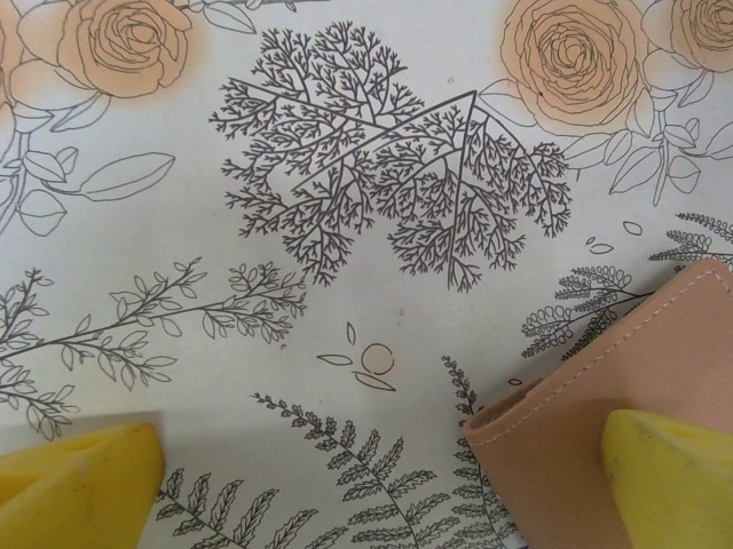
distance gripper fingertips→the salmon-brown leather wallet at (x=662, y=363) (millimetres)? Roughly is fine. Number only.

65

